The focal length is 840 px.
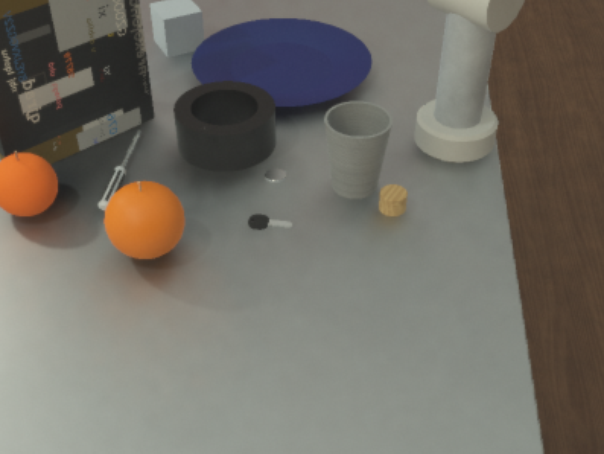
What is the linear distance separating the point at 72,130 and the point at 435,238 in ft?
1.387

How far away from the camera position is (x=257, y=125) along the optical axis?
92.5 centimetres

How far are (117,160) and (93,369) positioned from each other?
31.2 centimetres

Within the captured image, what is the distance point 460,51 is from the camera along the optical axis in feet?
2.914

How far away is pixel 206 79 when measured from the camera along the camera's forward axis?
41.98 inches

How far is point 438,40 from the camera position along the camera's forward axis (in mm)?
1179

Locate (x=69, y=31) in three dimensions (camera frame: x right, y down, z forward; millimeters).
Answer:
(-244, -204, 886)

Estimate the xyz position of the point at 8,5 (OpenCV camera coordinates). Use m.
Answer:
(-0.286, -0.216, 0.826)

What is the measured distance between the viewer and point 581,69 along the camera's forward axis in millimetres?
2368

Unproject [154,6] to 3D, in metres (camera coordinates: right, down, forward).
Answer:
(-0.197, -0.293, 1.136)

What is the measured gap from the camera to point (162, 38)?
3.739 ft

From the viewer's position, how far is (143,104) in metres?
1.002

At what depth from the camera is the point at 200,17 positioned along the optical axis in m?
1.129

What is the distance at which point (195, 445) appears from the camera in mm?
657

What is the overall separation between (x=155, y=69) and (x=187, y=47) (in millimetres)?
59
